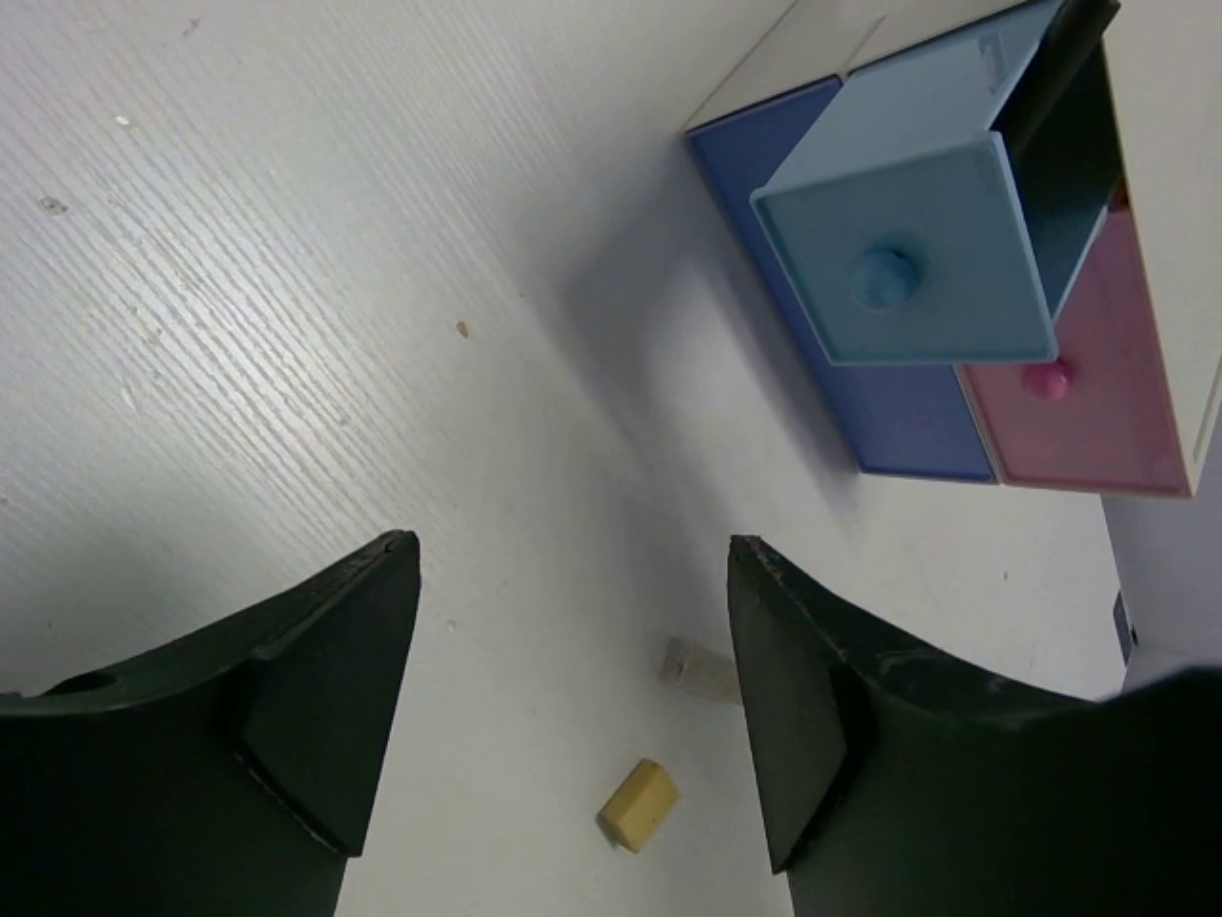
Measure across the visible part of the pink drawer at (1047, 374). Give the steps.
Physical size: about 7.7 cm
Edges: (971, 390), (1159, 351)
Size in the image = sqrt((1159 - 971)^2 + (390 - 351)^2) = 192 px
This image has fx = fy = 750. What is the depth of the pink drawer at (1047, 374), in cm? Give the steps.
Distance = focal length * physical size / size in the image = 750 * 7.7 / 192 = 30.1 cm
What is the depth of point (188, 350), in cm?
20.9
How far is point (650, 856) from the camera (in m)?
0.34
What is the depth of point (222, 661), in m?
0.08
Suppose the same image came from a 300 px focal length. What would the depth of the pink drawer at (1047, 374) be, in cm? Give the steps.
Distance = focal length * physical size / size in the image = 300 * 7.7 / 192 = 12.0 cm
